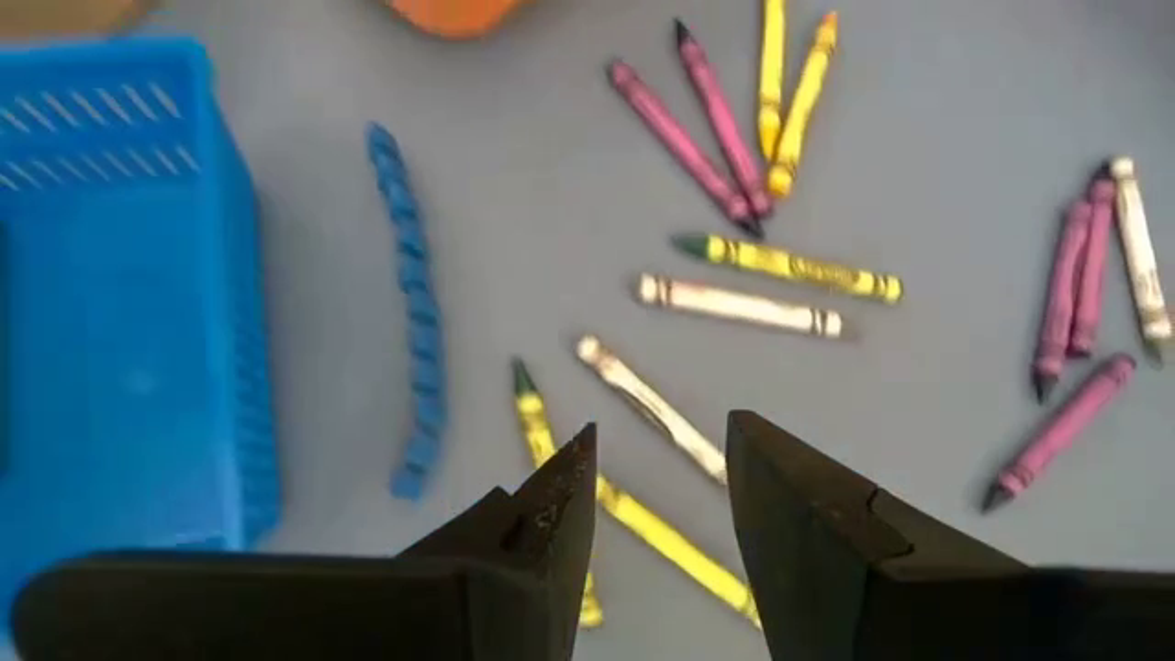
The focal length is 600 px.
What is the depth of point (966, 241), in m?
0.246
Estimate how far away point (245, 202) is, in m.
0.194
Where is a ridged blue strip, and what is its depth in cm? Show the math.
Position in the image: (423, 331)
Endpoints: (397, 142), (423, 490)
Apparent span = √((423 − 397)² + (490 − 142)²) = 349 px
Actual span ≈ 12.5 cm
Distance = focal length × actual span ÷ apparent span = 600 × 12.5 ÷ 349 = 21.5 cm
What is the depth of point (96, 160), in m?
0.192
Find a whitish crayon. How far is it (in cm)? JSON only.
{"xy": [647, 399], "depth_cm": 21.0}
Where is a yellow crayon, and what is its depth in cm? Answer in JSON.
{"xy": [643, 527], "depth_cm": 20.2}
